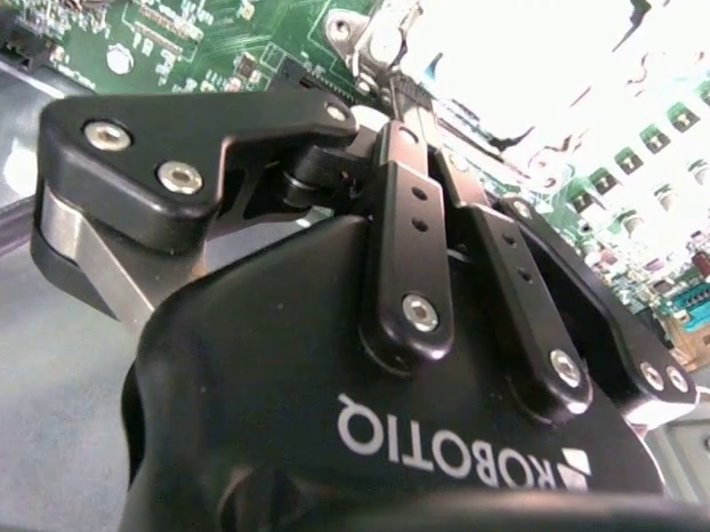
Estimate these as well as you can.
### depth check: point (171, 137) beyond point (329, 445)? (Y/N)
Y

### Give the depth of point (541, 429) relative to the camera. Reply in plain English.
Point (541, 429) sits about 8.2 cm away.

### Where along the depth axis is point (140, 162), counting from the camera? Reply in plain English.
The camera is 8.4 cm from point (140, 162).

### Tell me the distance from the viewpoint to point (429, 367). Reply in plain English.
The depth is 8.1 cm.

### Given 10 cm, is point (409, 317) nearer the camera than that? (Y/N)
Y

### What's the range from the camera to point (501, 337)? Reply in plain English.
Somewhere near 9.3 cm.

